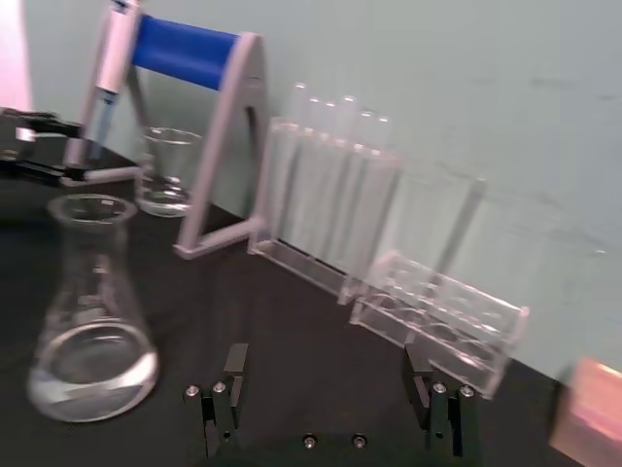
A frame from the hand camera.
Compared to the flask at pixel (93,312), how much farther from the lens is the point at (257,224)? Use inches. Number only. 10.5
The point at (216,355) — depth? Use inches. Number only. 13.6
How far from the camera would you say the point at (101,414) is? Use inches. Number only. 10.5
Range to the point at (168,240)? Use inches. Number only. 20.3
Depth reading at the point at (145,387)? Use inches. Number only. 11.4
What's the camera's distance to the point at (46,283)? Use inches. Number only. 15.1
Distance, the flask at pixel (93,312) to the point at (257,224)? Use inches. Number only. 11.2
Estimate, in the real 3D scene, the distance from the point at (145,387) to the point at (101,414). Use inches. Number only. 1.3
